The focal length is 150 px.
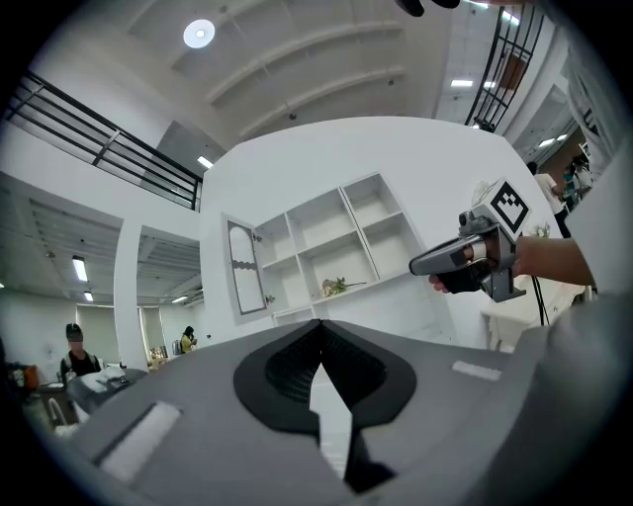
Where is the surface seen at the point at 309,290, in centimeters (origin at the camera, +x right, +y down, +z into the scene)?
(-5.8, 23.6, 87.3)

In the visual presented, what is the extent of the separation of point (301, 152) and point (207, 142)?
2.451 m

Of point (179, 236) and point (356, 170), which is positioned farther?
point (179, 236)

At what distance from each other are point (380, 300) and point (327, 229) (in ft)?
2.103

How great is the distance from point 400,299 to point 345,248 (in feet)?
1.703

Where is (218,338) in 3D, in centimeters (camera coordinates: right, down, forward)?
(-110.4, 96.5, 131.5)

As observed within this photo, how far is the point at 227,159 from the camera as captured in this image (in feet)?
5.890

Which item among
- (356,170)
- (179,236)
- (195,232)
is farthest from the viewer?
(195,232)

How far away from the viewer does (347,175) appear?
3.822 feet

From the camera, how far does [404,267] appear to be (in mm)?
934

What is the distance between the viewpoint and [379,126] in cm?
116.3

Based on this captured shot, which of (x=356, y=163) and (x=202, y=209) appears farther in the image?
(x=202, y=209)

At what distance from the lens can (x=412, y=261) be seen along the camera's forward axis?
0.204m

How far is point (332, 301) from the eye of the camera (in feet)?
3.380

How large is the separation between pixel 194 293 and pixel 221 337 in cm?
358.8

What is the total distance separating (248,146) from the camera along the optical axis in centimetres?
170.6

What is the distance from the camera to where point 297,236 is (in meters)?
1.035

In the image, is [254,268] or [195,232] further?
[195,232]

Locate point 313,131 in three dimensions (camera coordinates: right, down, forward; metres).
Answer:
(-0.065, -1.328, 1.406)

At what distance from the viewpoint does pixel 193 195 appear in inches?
72.65

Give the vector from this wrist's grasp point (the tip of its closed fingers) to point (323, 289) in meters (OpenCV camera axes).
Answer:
(0.024, 0.186, 0.803)

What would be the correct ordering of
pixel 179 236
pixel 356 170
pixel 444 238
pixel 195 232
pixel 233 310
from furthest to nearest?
1. pixel 195 232
2. pixel 179 236
3. pixel 356 170
4. pixel 444 238
5. pixel 233 310

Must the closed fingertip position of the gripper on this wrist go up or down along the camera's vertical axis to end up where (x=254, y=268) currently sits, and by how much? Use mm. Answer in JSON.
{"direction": "down", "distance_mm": 59}

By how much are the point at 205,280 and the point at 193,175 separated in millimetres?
1792

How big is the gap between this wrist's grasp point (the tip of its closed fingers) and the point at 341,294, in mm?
717

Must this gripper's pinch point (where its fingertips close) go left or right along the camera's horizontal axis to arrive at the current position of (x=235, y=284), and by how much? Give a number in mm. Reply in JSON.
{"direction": "left", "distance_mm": 445}

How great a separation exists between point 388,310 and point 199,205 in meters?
2.764
